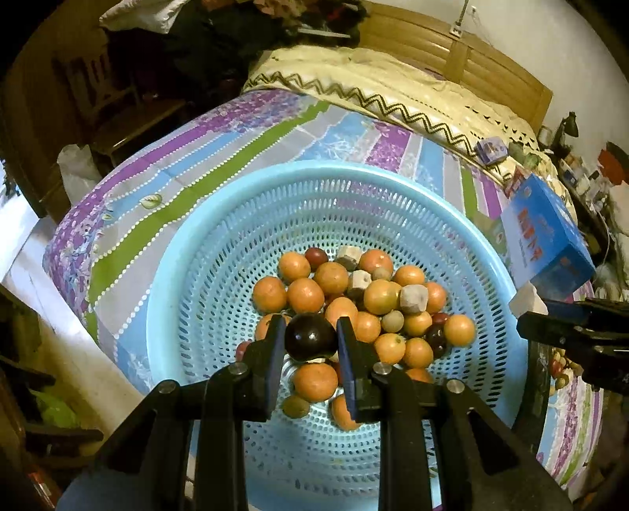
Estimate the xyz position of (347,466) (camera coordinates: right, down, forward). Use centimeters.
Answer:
(2.9, 17.5, 15.0)

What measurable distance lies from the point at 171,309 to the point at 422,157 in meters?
0.618

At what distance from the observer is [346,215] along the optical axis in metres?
0.302

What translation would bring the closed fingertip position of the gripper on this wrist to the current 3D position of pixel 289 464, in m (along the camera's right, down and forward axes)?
(-0.018, 0.120, 0.006)

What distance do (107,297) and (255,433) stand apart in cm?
23.8

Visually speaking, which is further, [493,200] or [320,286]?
[493,200]

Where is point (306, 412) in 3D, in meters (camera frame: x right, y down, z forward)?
(-0.007, 0.141, 0.196)

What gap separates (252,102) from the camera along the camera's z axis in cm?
60.3

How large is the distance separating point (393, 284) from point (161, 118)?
97.3cm

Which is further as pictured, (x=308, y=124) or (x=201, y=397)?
(x=308, y=124)

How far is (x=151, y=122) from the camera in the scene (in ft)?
2.087

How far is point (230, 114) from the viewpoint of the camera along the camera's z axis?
540 millimetres

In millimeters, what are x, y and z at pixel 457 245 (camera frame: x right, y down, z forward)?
(176, -21, 259)

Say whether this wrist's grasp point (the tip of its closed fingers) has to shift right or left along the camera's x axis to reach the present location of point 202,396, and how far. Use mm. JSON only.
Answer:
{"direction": "left", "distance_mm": 37}

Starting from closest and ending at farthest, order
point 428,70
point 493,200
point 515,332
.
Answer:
1. point 515,332
2. point 493,200
3. point 428,70

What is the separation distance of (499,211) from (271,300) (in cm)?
59.4

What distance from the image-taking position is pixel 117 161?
594 millimetres

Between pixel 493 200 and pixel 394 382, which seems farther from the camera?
pixel 493 200

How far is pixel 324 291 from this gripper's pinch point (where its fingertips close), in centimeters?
13.8

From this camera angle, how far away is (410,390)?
6.5 cm

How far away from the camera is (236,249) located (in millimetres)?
240

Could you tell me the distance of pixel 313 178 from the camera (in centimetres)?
26.3

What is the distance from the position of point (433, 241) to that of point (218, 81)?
114.4 centimetres

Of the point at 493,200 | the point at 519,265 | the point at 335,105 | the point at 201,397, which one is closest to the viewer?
the point at 201,397

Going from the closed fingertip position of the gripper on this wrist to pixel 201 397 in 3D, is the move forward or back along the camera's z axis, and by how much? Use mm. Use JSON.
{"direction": "back", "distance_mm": 65}

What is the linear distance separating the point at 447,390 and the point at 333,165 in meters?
0.257

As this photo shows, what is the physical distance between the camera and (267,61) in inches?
28.55
